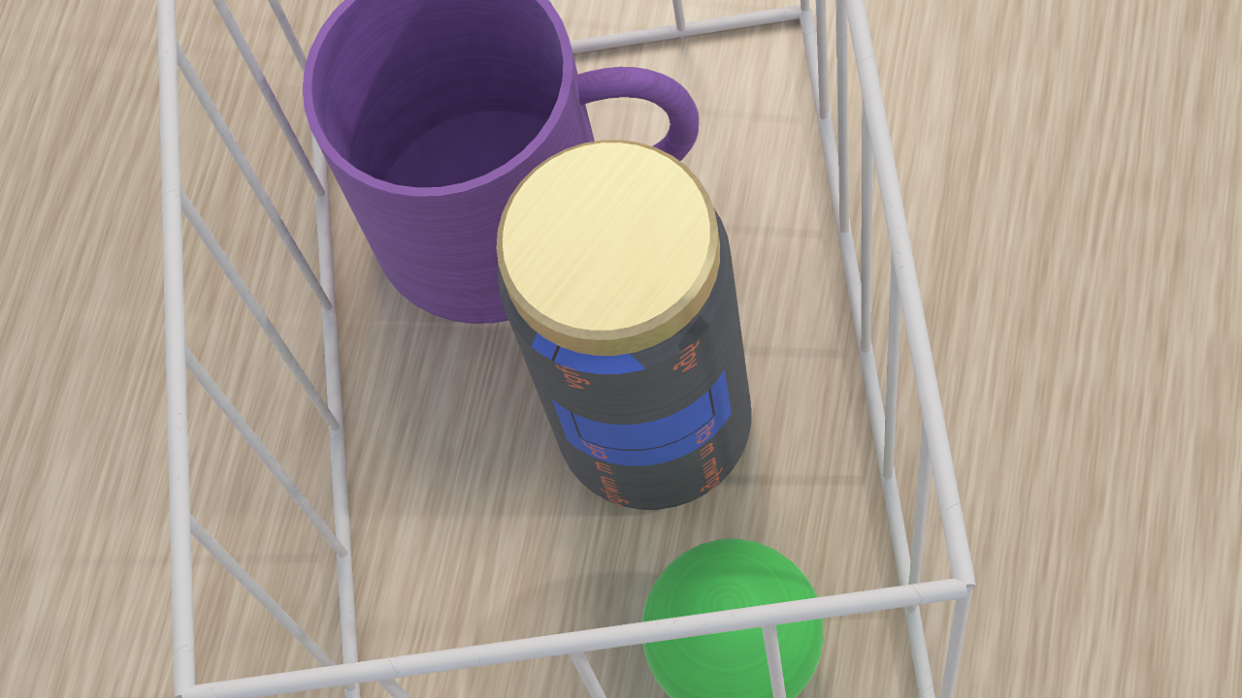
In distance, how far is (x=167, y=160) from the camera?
0.528 m

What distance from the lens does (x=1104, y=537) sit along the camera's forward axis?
2.146 feet

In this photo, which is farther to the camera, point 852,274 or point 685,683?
point 852,274

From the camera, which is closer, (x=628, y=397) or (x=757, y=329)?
(x=628, y=397)

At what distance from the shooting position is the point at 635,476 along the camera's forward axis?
2.092 feet

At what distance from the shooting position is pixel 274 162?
29.25 inches

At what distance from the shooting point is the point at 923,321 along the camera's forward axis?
488 millimetres

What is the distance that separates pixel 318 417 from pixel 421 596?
0.251 feet

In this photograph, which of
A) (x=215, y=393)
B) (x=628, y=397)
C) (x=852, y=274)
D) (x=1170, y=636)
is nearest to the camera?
(x=215, y=393)

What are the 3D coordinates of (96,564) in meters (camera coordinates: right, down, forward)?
(-0.180, 0.074, 0.688)

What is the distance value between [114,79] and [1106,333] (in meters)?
0.380

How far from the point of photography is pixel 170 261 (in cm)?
51.6

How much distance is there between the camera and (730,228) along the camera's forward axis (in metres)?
0.712

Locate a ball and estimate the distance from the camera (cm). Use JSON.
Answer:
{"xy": [736, 651], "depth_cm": 59.8}

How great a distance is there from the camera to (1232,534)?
650mm

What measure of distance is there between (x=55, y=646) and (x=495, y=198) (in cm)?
21.8

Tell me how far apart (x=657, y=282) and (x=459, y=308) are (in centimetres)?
16.6

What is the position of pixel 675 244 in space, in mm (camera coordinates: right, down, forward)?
(15, -29, 550)
